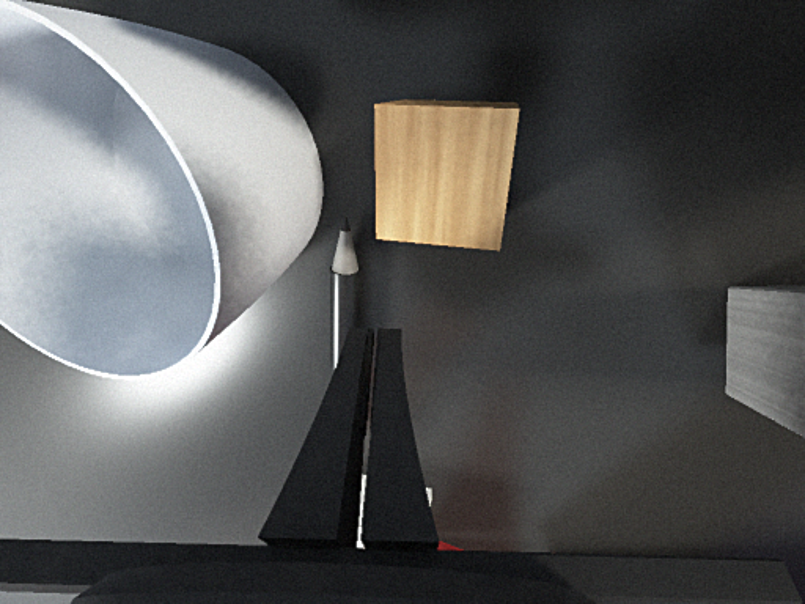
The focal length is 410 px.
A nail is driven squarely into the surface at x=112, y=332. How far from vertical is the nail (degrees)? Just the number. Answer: 89
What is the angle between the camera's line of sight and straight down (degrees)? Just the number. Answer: 31
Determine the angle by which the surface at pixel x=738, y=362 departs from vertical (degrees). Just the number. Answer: 0
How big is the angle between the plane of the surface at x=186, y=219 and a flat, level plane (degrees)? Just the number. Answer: 0
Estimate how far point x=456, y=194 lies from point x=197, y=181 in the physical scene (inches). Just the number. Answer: 2.1
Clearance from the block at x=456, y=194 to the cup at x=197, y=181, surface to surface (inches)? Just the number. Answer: 0.9
